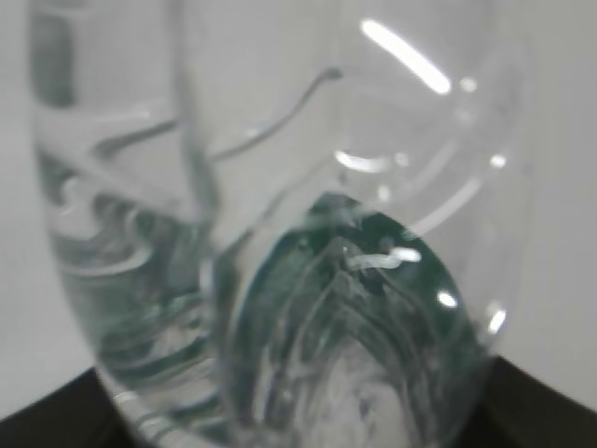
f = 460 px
Would you say the point at (18, 77) sits under 370 mm away from the camera?
yes
distance the point at (44, 376) and the point at (21, 231)
92 mm
Depth estimate for the point at (39, 342), please.
279 mm
What's the extra depth of the point at (565, 367) beyond the point at (21, 231)?
65 mm
